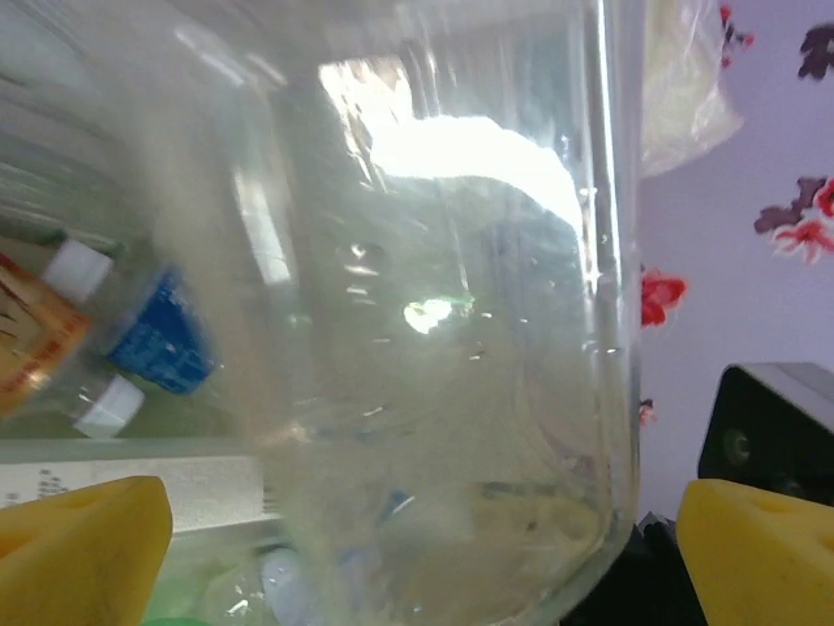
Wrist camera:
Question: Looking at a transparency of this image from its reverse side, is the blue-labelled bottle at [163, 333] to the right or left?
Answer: right

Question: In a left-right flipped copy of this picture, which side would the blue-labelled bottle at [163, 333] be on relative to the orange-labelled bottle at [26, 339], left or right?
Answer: left

